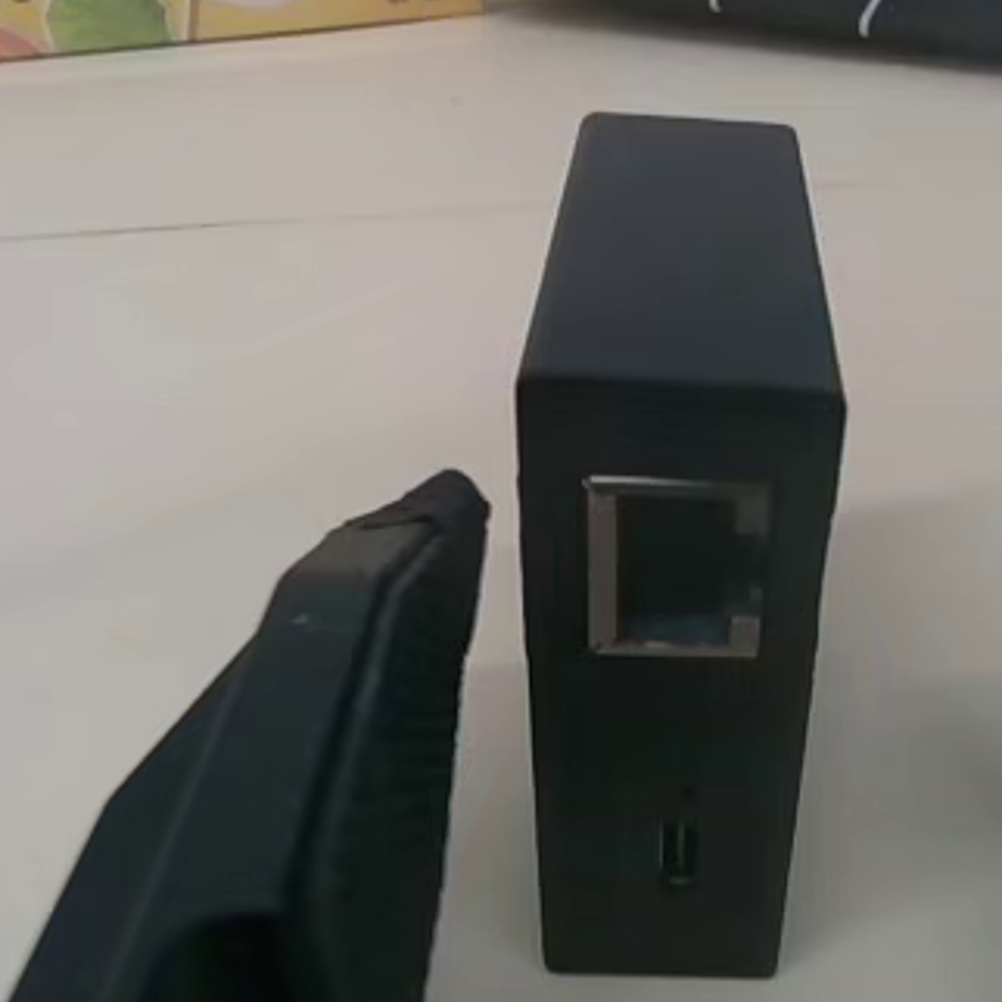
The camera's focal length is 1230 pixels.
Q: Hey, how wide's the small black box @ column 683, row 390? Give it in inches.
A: 0.8
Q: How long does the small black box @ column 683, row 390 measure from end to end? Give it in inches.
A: 3.0
